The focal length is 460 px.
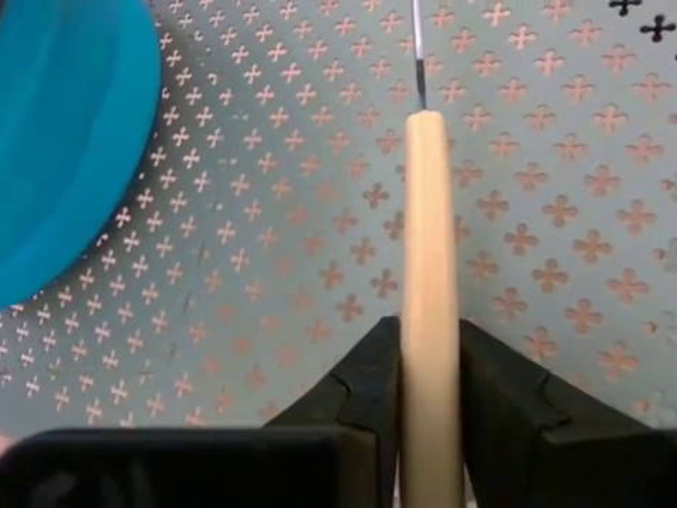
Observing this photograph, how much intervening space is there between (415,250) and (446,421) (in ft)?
0.101

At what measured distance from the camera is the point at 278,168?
0.453 feet

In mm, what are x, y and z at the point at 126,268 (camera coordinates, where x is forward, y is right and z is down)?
(153, -68, 5)

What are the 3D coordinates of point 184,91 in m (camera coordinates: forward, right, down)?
(0.162, -0.053, -0.056)

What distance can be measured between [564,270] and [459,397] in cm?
4.2

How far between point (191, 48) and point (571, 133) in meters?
0.131

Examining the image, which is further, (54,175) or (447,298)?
(54,175)

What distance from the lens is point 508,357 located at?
0.078m

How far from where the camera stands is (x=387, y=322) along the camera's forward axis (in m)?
0.101

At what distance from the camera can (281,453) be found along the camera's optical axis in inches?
1.40

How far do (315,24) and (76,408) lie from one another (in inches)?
5.53

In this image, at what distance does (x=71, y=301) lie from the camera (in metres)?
0.159

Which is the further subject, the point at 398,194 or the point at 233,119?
the point at 233,119

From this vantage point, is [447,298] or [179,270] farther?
[179,270]

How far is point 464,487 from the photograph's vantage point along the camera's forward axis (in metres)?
0.081

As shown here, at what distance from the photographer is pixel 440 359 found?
0.259 feet

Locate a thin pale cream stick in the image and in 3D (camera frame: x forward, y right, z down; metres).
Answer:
(428, 240), at (0.085, 0.017, -0.003)

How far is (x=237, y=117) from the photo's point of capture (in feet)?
0.491
